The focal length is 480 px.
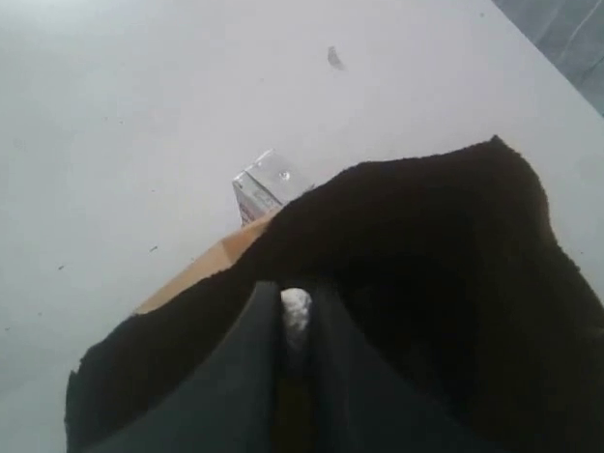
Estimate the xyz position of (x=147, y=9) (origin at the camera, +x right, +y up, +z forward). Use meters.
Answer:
(-0.178, 0.251, 0.543)

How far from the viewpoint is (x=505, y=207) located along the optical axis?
0.544 ft

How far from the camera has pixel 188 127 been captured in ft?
1.58

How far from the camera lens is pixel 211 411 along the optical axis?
2.71 inches

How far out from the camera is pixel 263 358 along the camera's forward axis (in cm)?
8.7

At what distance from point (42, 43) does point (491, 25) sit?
503mm

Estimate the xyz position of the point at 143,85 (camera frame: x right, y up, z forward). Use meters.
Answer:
(-0.168, 0.150, 0.501)

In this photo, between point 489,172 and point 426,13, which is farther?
point 426,13

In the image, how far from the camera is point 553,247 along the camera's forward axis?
0.507 ft

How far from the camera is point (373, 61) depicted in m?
0.52

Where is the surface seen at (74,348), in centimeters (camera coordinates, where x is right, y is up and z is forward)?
(-18.7, -10.0, 40.2)

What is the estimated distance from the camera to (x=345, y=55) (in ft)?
1.70

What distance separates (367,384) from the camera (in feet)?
0.26

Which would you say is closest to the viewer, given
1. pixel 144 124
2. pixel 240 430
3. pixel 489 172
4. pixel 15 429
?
pixel 240 430

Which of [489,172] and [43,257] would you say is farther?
[43,257]

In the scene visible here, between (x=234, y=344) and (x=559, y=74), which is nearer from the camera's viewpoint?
(x=234, y=344)

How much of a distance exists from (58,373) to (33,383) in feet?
0.07

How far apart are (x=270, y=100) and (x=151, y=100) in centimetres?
12.4

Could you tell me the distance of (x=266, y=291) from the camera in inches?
4.59

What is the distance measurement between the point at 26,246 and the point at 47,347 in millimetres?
95

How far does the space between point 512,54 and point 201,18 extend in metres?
0.35

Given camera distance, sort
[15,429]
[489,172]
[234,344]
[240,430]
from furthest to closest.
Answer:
[15,429] > [489,172] > [234,344] > [240,430]

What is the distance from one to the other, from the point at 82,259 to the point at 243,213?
0.15 metres
